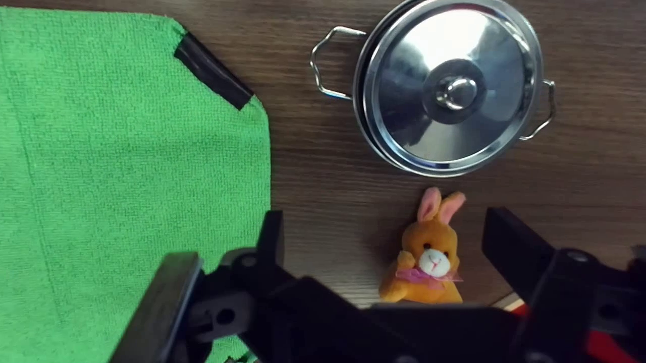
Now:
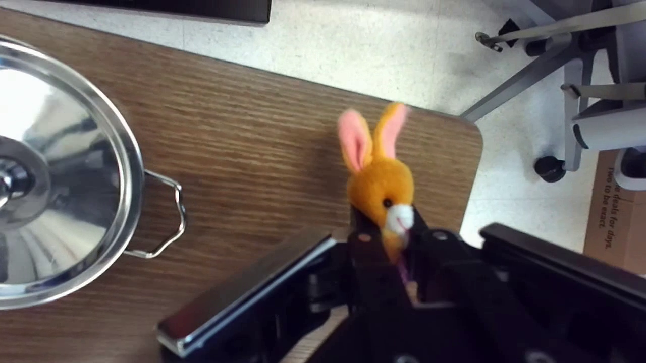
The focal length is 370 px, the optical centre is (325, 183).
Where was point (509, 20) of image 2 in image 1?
out of view
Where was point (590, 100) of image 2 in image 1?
out of view
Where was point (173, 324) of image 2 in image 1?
on the gripper
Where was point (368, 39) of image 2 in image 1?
out of view
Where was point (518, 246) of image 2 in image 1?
on the gripper
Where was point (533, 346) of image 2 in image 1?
on the gripper
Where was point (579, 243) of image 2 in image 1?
out of view
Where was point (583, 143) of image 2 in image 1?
out of view
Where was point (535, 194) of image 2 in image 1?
out of view
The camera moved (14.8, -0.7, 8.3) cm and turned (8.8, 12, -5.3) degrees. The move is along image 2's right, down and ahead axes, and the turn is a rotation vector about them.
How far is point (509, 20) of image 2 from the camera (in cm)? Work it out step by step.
Same point in image 1: out of view, so can't triangulate
Depth by eye ~ 95.5 cm
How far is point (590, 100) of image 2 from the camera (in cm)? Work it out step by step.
Same point in image 1: out of view, so can't triangulate
Depth by eye ~ 69.7 cm
